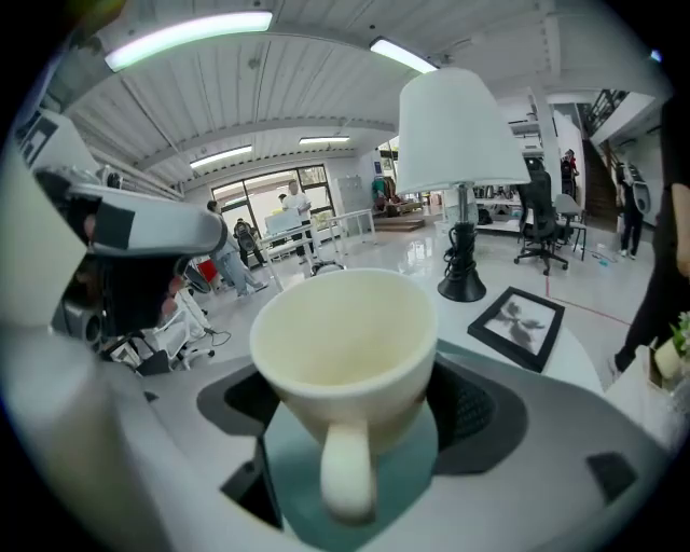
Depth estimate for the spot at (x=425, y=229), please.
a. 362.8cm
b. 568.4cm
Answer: a. 362.8cm
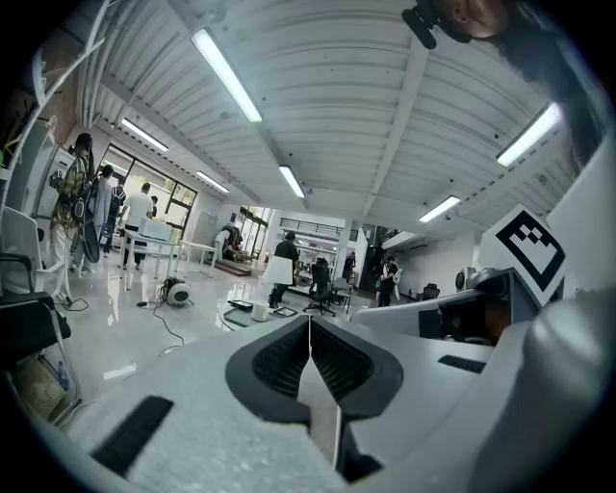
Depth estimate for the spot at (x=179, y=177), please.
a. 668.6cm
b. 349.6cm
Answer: b. 349.6cm
